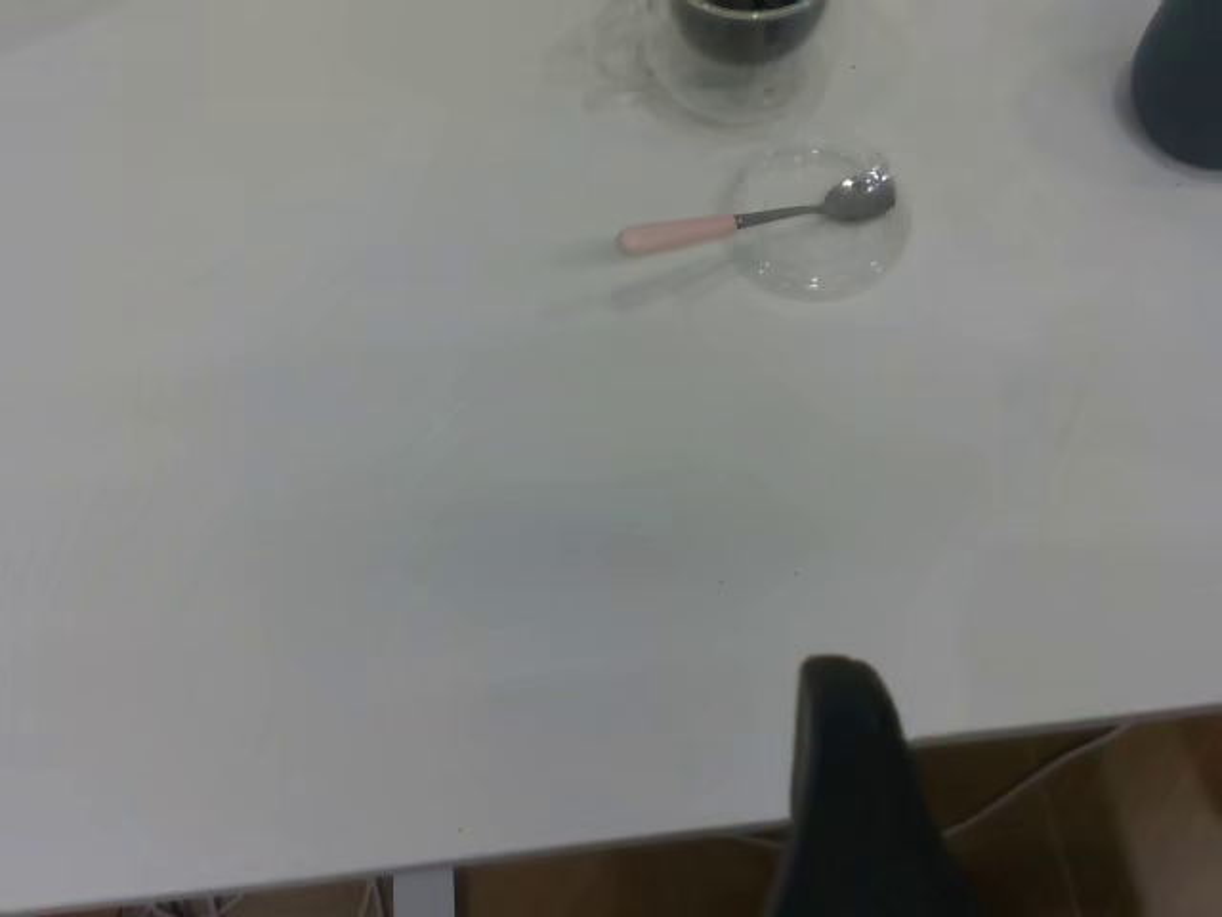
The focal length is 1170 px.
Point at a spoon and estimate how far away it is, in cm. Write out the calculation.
Location: (863, 195)
Opposite edges: (625, 252), (895, 189)
Apparent size = √((895 − 625)² + (252 − 189)²) = 277 px
Real size ≈ 13.4 cm
Distance = focal length × real size / apparent size = 1170 × 13.4 / 277 = 56.6 cm
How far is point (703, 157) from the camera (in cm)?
58.1
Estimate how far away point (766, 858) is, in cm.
115.9
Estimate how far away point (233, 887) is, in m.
0.441
